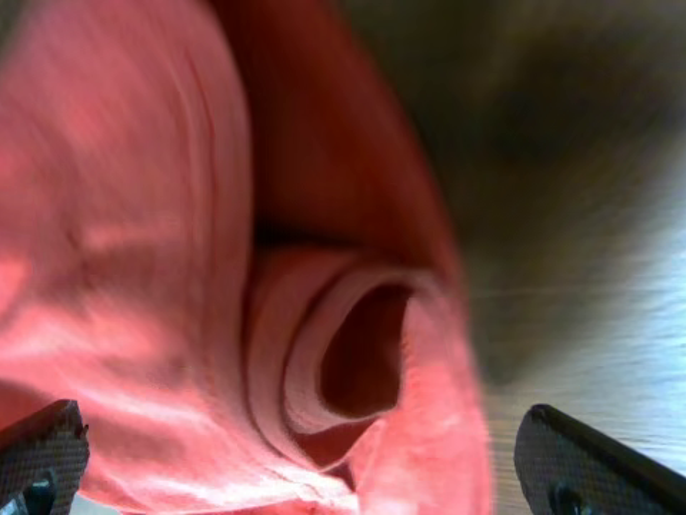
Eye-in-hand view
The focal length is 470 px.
Q: Is it more than 5.8 cm from the camera to the spot at 536,33? (yes/no)
A: Yes
Q: What's farther from the viewpoint: the spot at 523,464 or the spot at 680,158?
A: The spot at 523,464 is deeper.
Q: Say how far the spot at 400,108 is from the spot at 523,464. Roughly is fine.
A: It's about 8 cm.
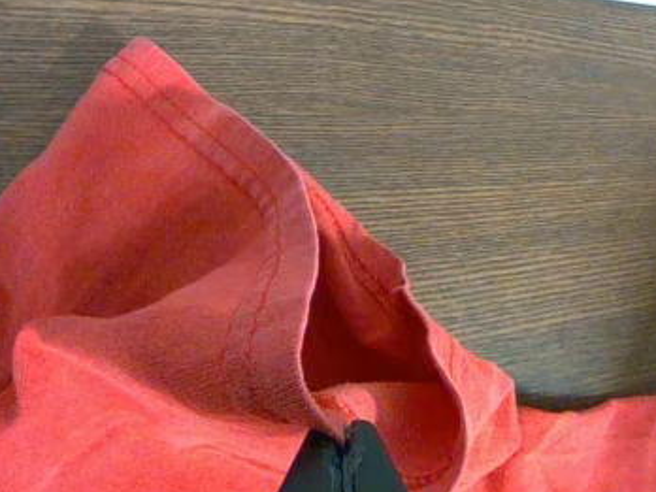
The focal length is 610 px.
Q: Is it more than 40 cm from the camera to the spot at 353,89? (yes/no)
A: No
Q: What's farther from the viewpoint: the spot at 49,483 or the spot at 451,34?
A: The spot at 451,34 is deeper.
Q: Say how far the spot at 70,131 is from the spot at 353,89. Roughly is fine.
A: It's about 10 cm.
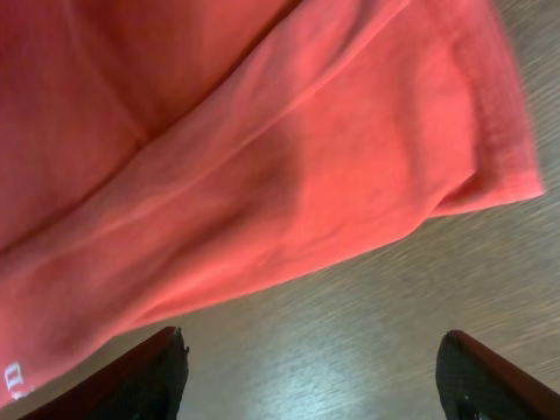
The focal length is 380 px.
Q: Is it more than 30 cm from the camera to the spot at 449,109? (yes/no)
A: No
Q: What's farther from the viewpoint: the spot at 558,151 or the spot at 328,208?
A: The spot at 328,208 is deeper.
Q: Say how far the spot at 558,151 is from the spot at 328,208. Roughly is fine.
A: It's about 11 cm.
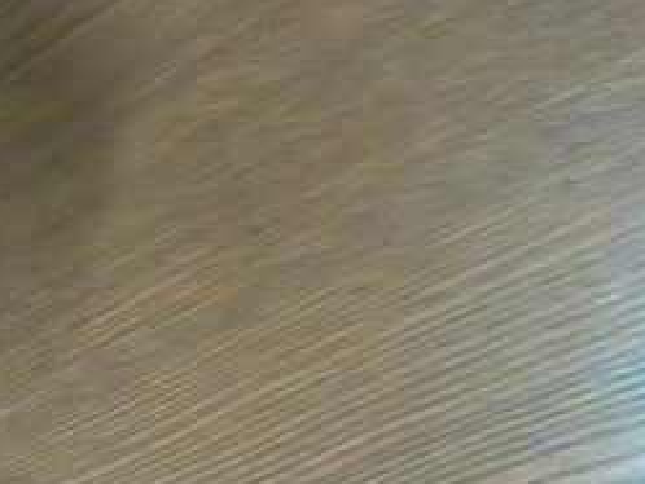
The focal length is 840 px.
Q: Is it more than 10 cm from the camera to the spot at 249,32? (yes/no)
A: Yes
Q: Say how far the spot at 19,260 is from the spot at 550,480. Roughly is fine.
A: It's about 14 cm.
